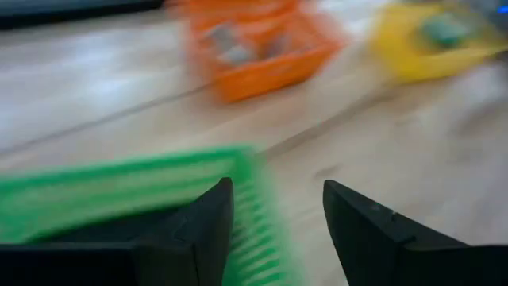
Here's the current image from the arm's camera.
Query: In standard image coordinates, is the x value of the green basket near <51, 202> greater than half the image width?
Result: no
Query: Which vertical line of a 3x3 composition grid lies closer to the yellow basket near <417, 64>: left or right?
Result: right
